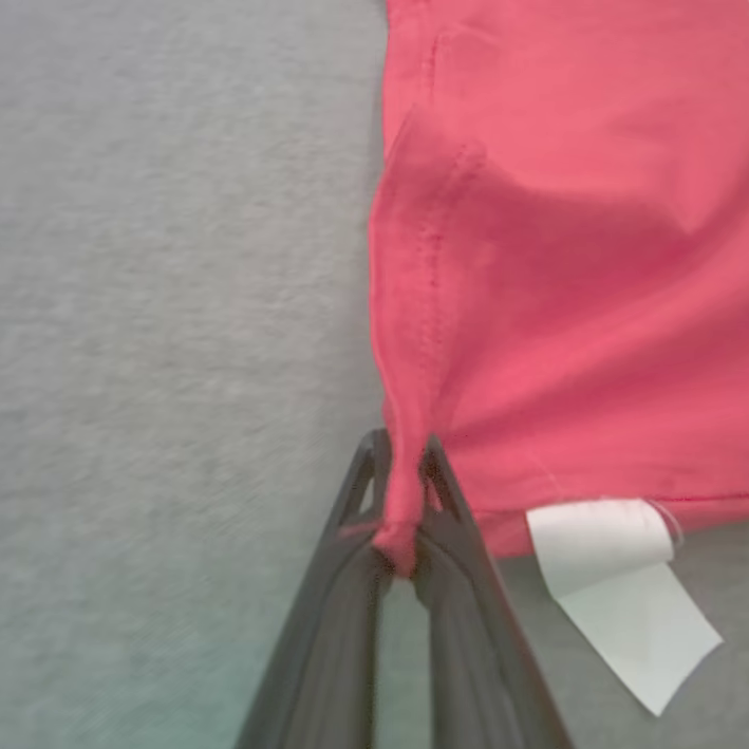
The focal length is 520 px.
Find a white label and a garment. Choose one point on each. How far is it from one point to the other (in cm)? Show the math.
White label: pixel (622, 592), depth ≈ 12.7 cm
Garment: pixel (675, 318), depth ≈ 13.9 cm
Gap in the image plane ≈ 7.2 cm
Depth gap = 13.9 - 12.7 = 1.2 cm
Straight-line distance = √(gap in the image plane² + depth gap²) = √(7.2² + 1.2²) = 7.3 cm
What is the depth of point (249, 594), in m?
0.12
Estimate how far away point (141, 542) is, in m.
0.12
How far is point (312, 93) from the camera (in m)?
0.18
